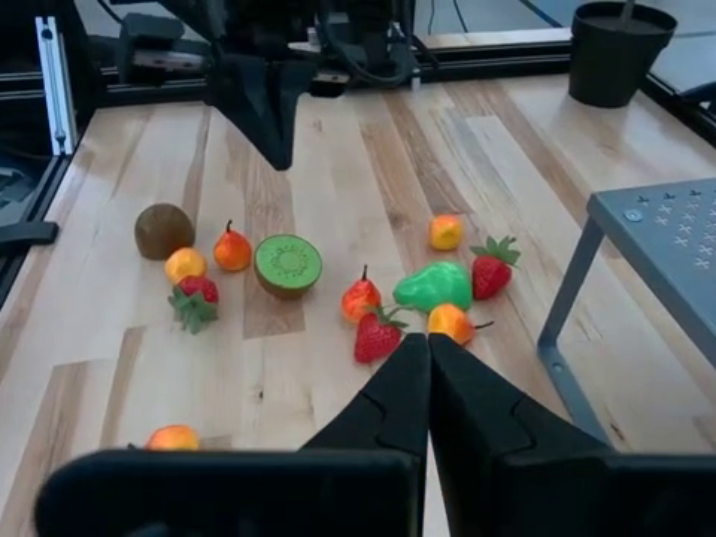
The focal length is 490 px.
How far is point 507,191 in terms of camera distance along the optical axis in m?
0.489

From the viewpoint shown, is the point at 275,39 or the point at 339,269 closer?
the point at 275,39

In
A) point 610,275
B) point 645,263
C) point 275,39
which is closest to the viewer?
point 645,263

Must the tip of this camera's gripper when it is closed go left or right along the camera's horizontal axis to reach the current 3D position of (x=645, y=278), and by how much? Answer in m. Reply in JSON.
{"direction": "right", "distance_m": 0.121}

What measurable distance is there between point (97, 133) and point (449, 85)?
0.452 m

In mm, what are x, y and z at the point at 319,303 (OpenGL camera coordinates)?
(-29, -28, -386)

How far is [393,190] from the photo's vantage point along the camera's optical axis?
0.492 metres

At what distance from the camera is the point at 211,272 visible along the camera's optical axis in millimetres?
412

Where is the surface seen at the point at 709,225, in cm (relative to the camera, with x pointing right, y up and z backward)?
(17.8, 2.2, -23.4)

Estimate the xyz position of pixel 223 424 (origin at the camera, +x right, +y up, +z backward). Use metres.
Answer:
(-0.086, -0.100, -0.313)

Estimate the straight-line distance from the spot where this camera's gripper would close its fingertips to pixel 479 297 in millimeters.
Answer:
284

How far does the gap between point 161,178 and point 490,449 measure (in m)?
0.521

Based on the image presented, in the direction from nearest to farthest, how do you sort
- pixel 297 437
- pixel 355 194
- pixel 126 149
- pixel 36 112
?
pixel 297 437
pixel 355 194
pixel 126 149
pixel 36 112

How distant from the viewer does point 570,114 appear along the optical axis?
606mm

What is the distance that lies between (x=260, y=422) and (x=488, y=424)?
0.273 m

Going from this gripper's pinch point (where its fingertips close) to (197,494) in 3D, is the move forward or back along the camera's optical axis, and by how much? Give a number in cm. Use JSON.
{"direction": "back", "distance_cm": 7.3}

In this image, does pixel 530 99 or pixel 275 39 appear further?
pixel 530 99

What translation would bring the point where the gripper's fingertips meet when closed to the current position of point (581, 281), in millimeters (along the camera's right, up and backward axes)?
(124, 11, -187)

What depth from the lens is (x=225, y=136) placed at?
57.6cm

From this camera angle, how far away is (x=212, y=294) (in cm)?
36.9

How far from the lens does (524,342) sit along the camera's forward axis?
13.88 inches

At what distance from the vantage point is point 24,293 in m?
0.400

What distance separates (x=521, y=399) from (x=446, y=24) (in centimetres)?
368.8

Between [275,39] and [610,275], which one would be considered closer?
[275,39]

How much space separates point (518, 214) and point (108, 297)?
369 millimetres

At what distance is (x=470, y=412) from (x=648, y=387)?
321 mm

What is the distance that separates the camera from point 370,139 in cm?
56.6
